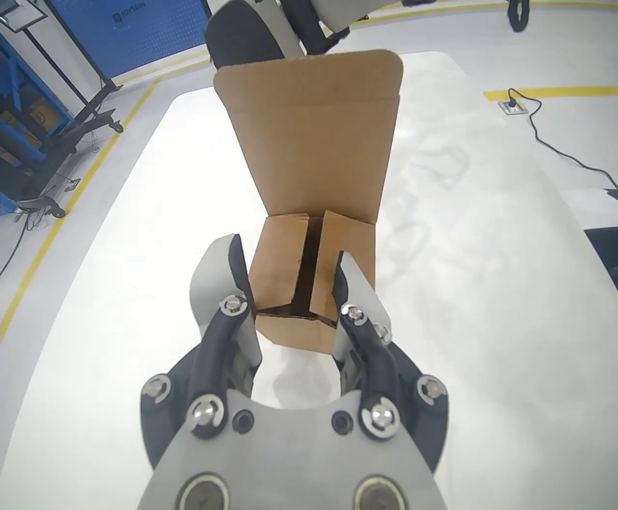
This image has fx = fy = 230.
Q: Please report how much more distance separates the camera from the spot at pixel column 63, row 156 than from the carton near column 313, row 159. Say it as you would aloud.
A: One thousand six hundred thirty-three millimetres.
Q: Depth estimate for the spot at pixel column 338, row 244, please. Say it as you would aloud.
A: One hundred thirty-nine millimetres.
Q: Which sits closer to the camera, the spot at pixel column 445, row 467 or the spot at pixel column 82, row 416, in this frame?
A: The spot at pixel column 445, row 467.
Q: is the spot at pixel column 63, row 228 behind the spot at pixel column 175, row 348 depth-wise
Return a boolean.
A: True
